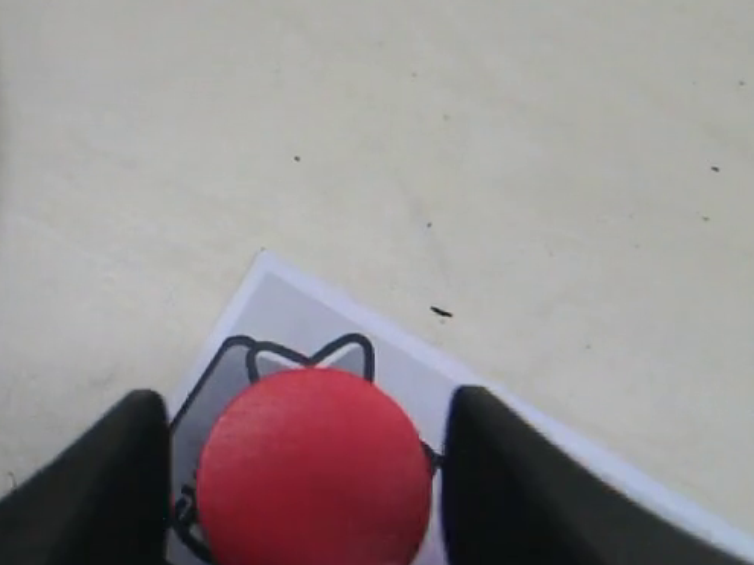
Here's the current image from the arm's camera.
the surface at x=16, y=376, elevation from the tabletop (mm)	0
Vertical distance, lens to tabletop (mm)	166
